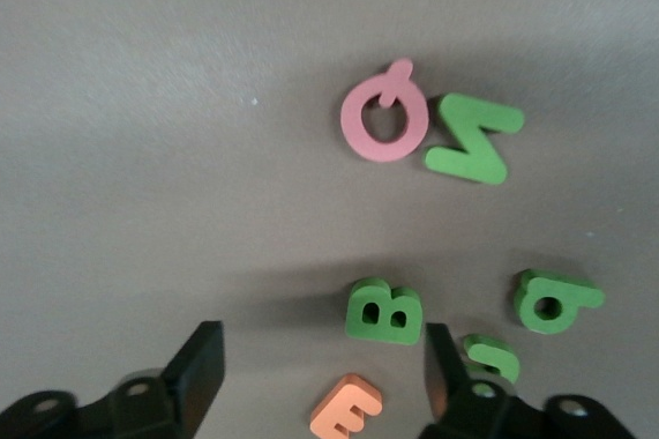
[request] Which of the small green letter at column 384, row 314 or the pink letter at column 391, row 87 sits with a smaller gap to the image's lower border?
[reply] the small green letter
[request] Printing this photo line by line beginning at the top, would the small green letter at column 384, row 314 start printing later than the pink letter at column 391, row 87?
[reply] yes
